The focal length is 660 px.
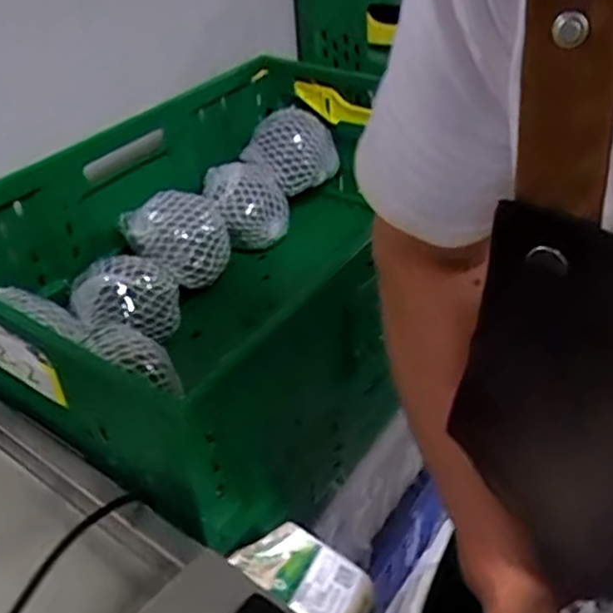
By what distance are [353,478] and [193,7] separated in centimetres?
70.1

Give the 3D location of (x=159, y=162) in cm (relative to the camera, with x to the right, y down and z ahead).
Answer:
(-19.5, -19.0, 86.8)

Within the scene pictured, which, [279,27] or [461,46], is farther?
[279,27]

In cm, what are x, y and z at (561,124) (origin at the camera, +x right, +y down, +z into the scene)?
(8.3, -5.9, 21.3)

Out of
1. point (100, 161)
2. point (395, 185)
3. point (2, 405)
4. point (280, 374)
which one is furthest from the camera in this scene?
point (100, 161)

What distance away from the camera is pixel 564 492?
10.33 inches

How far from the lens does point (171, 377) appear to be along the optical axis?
2.117 feet

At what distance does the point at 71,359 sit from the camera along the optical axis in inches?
19.45

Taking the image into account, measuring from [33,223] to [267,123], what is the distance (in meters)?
0.355

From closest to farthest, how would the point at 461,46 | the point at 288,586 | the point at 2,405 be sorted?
the point at 461,46 → the point at 288,586 → the point at 2,405

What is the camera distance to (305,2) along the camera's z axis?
3.484 ft

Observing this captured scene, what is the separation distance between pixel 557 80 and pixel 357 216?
81.8 cm

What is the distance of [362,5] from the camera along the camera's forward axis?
1.055 meters

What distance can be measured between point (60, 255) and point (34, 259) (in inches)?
1.29

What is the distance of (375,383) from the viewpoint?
0.710 meters

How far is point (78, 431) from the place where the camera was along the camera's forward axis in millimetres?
554

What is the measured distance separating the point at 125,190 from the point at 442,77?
0.632 meters

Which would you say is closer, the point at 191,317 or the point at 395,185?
the point at 395,185

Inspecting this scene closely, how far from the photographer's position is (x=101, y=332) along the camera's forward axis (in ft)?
2.132

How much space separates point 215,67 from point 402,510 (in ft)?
2.617

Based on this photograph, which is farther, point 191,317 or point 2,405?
point 191,317

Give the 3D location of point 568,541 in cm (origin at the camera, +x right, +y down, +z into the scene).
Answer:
(11.2, 10.1, 28.3)

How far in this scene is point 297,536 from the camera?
1.565 ft
